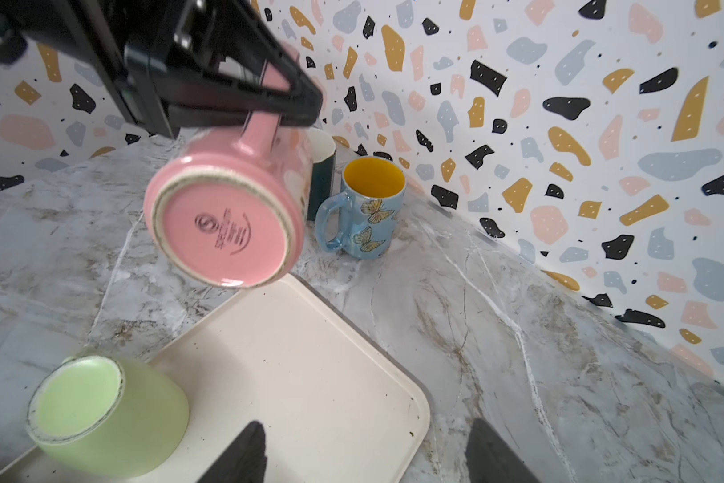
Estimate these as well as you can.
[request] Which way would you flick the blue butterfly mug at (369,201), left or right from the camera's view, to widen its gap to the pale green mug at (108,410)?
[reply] right
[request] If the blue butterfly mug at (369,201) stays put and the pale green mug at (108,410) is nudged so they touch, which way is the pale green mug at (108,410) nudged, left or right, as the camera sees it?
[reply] right
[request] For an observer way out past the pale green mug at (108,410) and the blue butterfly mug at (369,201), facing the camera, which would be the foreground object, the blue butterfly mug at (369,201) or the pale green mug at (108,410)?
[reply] the blue butterfly mug
